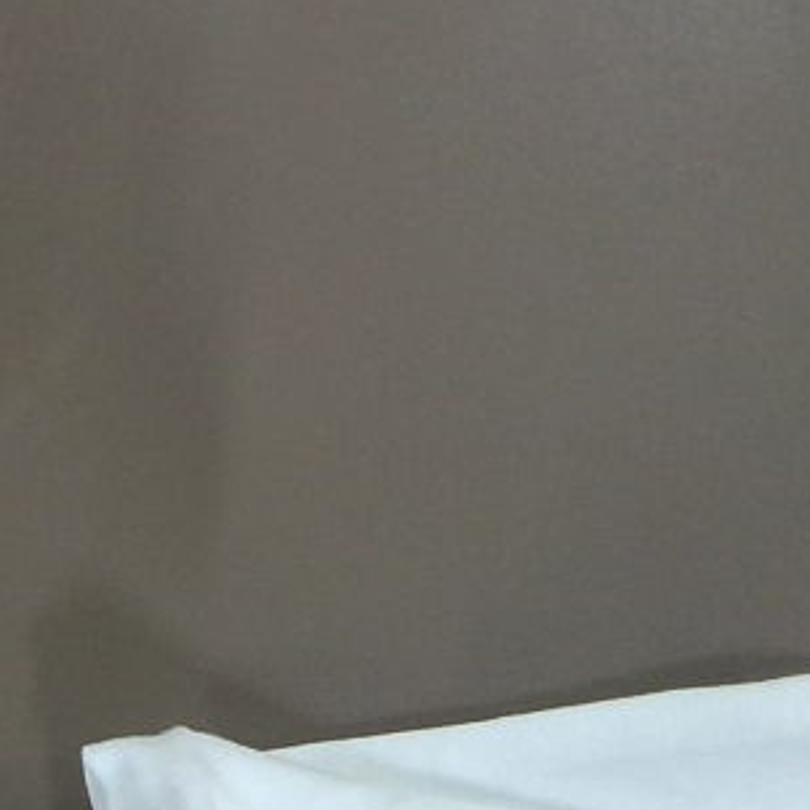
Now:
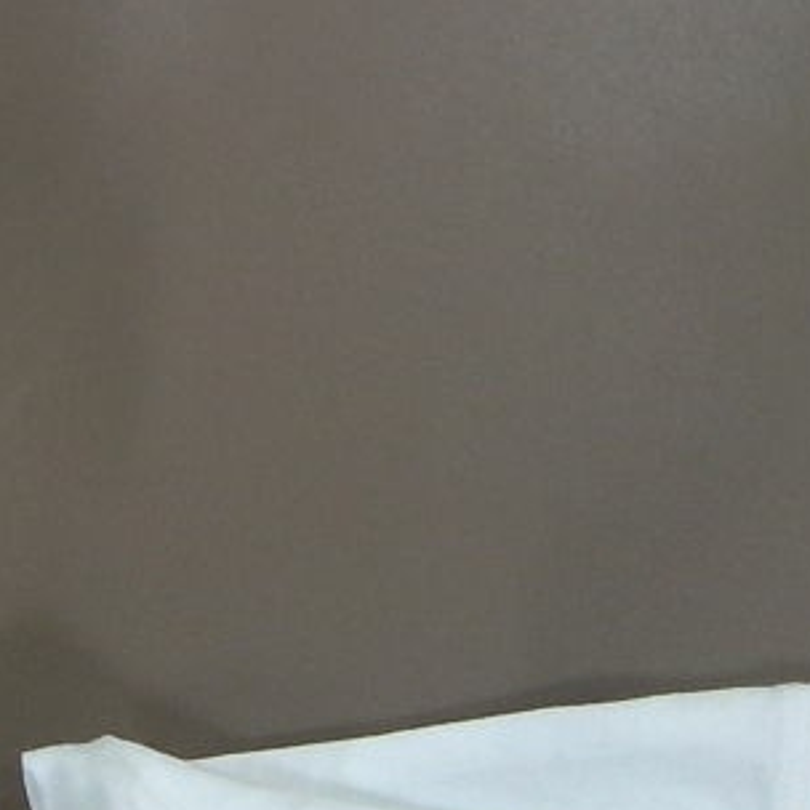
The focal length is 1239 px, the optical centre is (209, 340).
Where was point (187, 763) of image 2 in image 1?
[269, 756]
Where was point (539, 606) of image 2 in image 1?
[664, 573]
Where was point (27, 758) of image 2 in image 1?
[89, 752]
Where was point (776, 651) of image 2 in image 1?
out of view
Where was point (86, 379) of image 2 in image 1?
[146, 319]
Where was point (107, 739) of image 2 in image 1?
[179, 731]
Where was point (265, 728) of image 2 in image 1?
[354, 713]
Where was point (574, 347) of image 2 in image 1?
[701, 279]
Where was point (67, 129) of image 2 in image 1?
[121, 34]
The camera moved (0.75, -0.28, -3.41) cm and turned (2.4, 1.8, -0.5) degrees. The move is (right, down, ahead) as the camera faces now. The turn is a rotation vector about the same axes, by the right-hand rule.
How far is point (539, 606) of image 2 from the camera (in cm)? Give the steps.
In image 1: (664, 573)
Lens distortion: small
Without the rotation = (664, 573) rotated by (-2.4, -1.8, 0.5) degrees = (622, 628)
Shift in x = 622 - 539 = 83 px
Pixels from centre = 622 - 209 = 413 px
Depth = (focal length * move right - pixels from centre * move ahead) / shift = (1239 * 0.75 - 413 * (-3.41)) / 83 = (929.25 - (-1408.33)) / 83 = 2337.58 / 83 = 28.2 cm
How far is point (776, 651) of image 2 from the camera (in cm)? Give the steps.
In image 1: out of view, so can't triangulate
Depth ~ 29.0 cm
